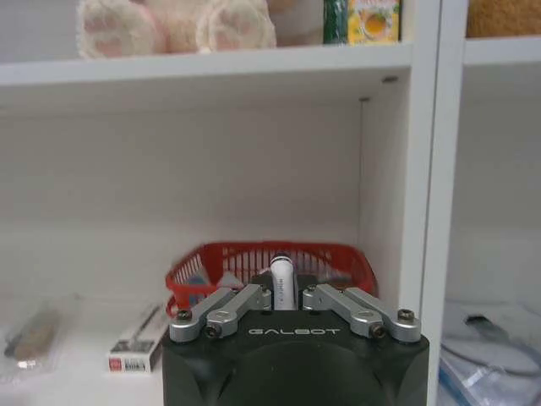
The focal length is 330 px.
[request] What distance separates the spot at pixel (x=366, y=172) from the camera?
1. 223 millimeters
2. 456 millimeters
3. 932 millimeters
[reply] 2.
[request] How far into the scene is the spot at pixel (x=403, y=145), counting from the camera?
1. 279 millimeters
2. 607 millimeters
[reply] 1.
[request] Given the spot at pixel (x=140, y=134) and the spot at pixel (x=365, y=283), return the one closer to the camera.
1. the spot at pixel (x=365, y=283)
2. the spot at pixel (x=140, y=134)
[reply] 1.
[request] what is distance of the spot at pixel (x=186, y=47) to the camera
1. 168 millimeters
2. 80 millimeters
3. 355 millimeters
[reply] 3.
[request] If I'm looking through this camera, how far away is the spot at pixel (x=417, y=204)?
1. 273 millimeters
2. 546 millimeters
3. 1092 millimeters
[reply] 1.
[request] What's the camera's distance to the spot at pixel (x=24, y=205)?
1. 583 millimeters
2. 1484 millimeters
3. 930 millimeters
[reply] 1.
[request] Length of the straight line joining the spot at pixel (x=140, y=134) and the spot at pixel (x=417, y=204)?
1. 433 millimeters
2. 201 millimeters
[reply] 1.
